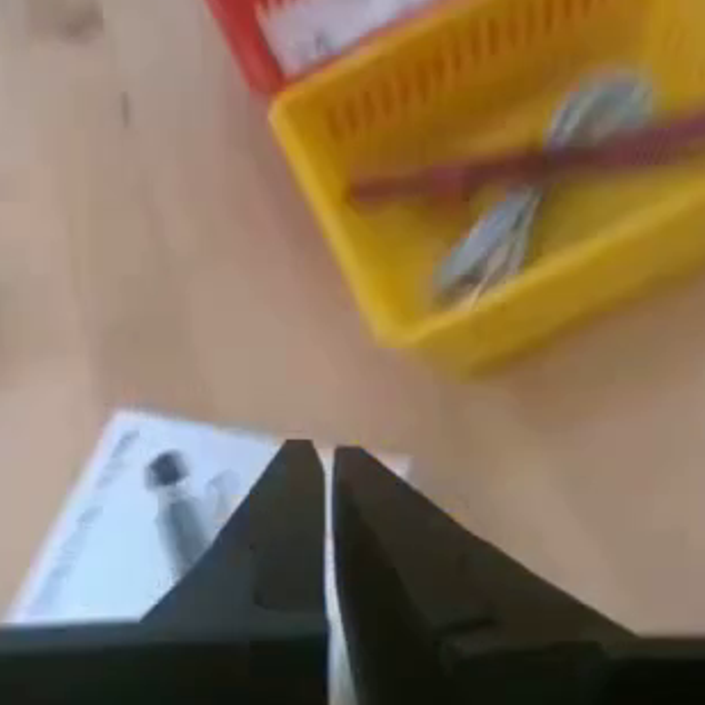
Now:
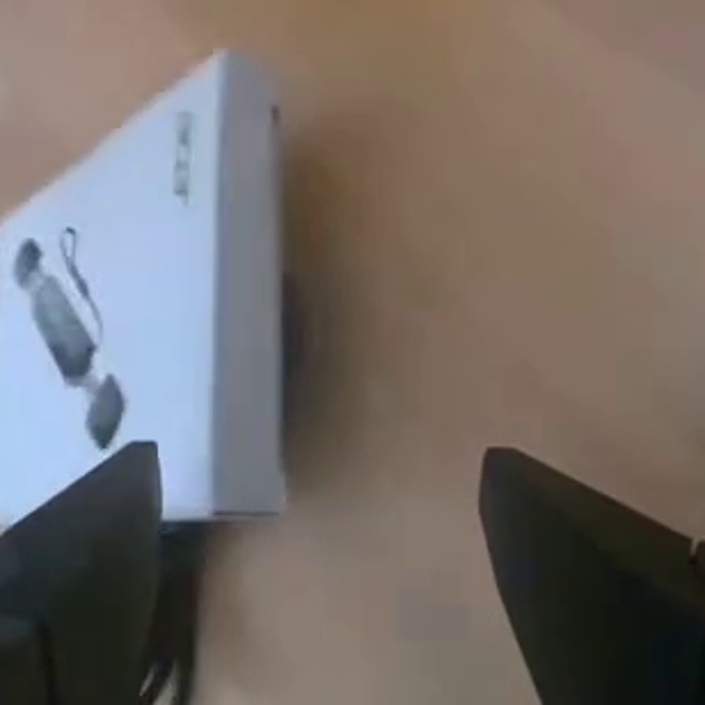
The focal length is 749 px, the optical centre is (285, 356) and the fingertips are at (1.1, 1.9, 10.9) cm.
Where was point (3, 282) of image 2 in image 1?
[128, 469]
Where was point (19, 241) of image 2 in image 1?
[161, 448]
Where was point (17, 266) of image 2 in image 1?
[150, 469]
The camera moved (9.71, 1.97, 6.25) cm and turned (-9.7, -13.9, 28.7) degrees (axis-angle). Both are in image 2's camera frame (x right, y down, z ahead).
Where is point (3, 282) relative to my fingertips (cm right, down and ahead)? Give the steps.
Match in image 1: (128, 469)
Lens distortion: small
Corrected for the turn = (128, 469) rotated by (9.7, 13.9, -28.7) degrees = (346, 361)
Shift in x = 346 - 3 = 343 px
Pixels from centre = 346 - 285 = 61 px
Depth = (focal length · move right - pixels from centre · move ahead) / shift = (749 · 9.71 - 61 · 6.25) / 343 = (7272.79 - 381.25) / 343 = 6891.54 / 343 = 20.1 cm
Right of the camera = (x - centre x) · depth / focal length = (3 - 285) · 20.1 / 749 = -7.6 cm
Down from the camera = (y - centre y) · depth / focal length = (282 - 356) · 20.1 / 749 = -2.0 cm
Offset = (right, down, depth) - fingertips = (-7.6, -2.0, 20.1) - (1.1, 1.9, 10.9) = (-8.7, -3.9, 9.2) cm
Would the fingertips close on that exact spot? no
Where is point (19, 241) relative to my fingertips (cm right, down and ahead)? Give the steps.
Match in image 1: (161, 448)
Lens distortion: small
Corrected for the turn = (161, 448) rotated by (9.7, 13.9, -28.7) degrees = (365, 328)
Shift in x = 365 - 19 = 346 px
Pixels from centre = 365 - 285 = 80 px
Depth = (focal length · move right - pixels from centre · move ahead) / shift = (749 · 9.71 - 80 · 6.25) / 346 = (7272.79 - 500) / 346 = 6772.79 / 346 = 19.6 cm
Right of the camera = (x - centre x) · depth / focal length = (19 - 285) · 19.6 / 749 = -7.0 cm
Down from the camera = (y - centre y) · depth / focal length = (241 - 356) · 19.6 / 749 = -3.0 cm
Offset = (right, down, depth) - fingertips = (-7.0, -3.0, 19.6) - (1.1, 1.9, 10.9) = (-8.1, -4.9, 8.7) cm
Would the fingertips close on that exact spot? no
